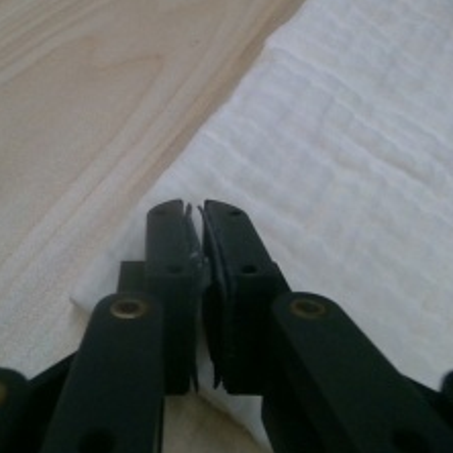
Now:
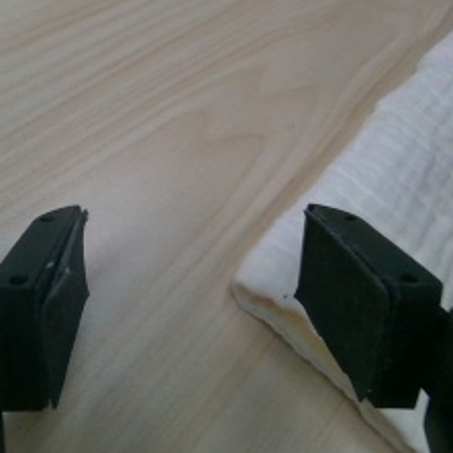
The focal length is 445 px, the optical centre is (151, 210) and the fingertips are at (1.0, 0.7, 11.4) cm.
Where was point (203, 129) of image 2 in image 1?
[91, 56]
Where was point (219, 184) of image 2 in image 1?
[110, 112]
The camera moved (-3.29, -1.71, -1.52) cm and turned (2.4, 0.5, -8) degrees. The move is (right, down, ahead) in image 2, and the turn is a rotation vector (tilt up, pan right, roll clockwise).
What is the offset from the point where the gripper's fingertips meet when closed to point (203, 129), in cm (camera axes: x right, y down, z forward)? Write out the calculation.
In image 1: (91, 56)
Lens distortion: small
Without the rotation = (91, 56) rotated by (-2.4, -0.5, 8) degrees = (108, 69)
Disparity in x = 108 − 203 = -95 px
Pixels from centre = 108 − 151 = -43 px
Depth = (focal length × move right − pixels from centre × move ahead) / disparity = (445 × (-3.29) − (-43) × (-1.52)) / (-95) = (-1464.05 − 65.36) / (-95) = -1529.41 / (-95) = 16.1 cm
Right of the camera = (x − centre x) × depth / focal length = (203 − 151) × 16.1 / 445 = 1.9 cm
Down from the camera = (y − centre y) × depth / focal length = (129 − 210) × 16.1 / 445 = -2.9 cm
Offset = (right, down, depth) − fingertips = (1.9, -2.9, 16.1) − (1.0, 0.7, 11.4) = (0.9, -3.6, 4.7) cm
Would closing now pinch that exact spot? no
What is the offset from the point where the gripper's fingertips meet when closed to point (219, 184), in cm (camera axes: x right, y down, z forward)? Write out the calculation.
In image 1: (110, 112)
Lens distortion: small
Without the rotation = (110, 112) rotated by (-2.4, -0.5, 8) degrees = (119, 126)
Disparity in x = 119 − 219 = -100 px
Pixels from centre = 119 − 151 = -32 px
Depth = (focal length × move right − pixels from centre × move ahead) / disparity = (445 × (-3.29) − (-32) × (-1.52)) / (-100) = (-1464.05 − 48.64) / (-100) = -1512.69 / (-100) = 15.1 cm
Right of the camera = (x − centre x) × depth / focal length = (219 − 151) × 15.1 / 445 = 2.3 cm
Down from the camera = (y − centre y) × depth / focal length = (184 − 210) × 15.1 / 445 = -0.9 cm
Offset = (right, down, depth) − fingertips = (2.3, -0.9, 15.1) − (1.0, 0.7, 11.4) = (1.3, -1.6, 3.7) cm
Would closing now pinch that exact spot? no
